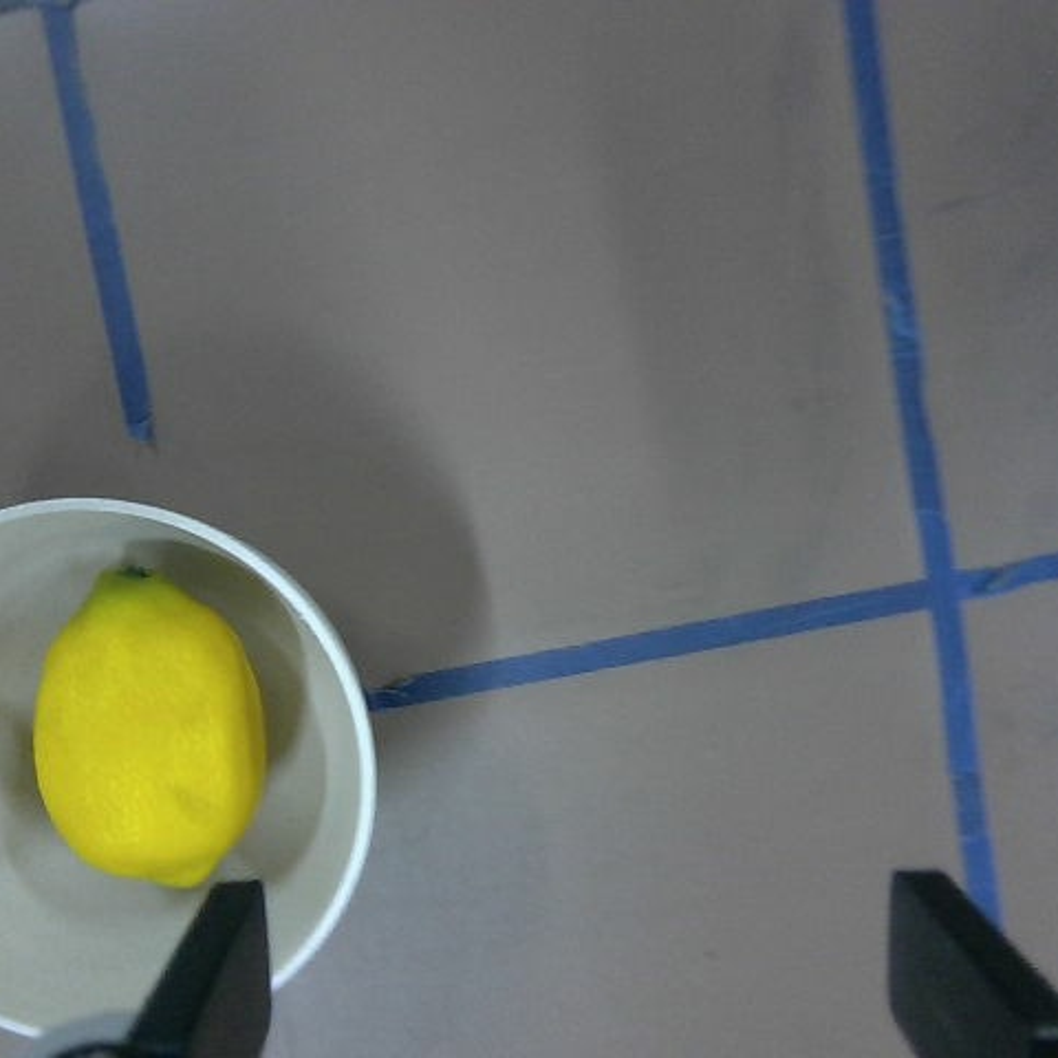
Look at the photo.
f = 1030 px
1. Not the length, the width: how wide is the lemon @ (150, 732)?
6.5 cm
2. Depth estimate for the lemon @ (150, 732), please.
28.3 cm
